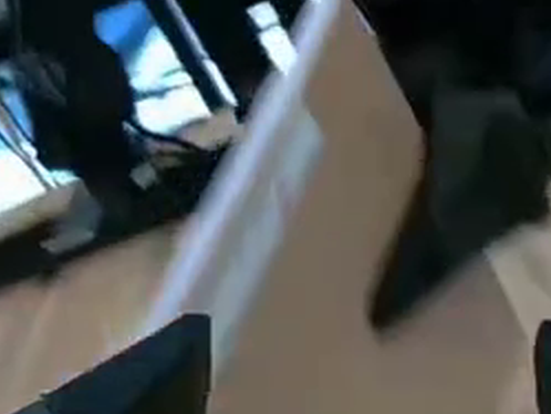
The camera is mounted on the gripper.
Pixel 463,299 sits 258 millimeters from the camera.
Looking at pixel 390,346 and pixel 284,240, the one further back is pixel 390,346.
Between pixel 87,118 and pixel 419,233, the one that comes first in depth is pixel 419,233.
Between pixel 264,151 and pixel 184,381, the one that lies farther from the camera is pixel 264,151.
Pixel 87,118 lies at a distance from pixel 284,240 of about 412 millimeters.
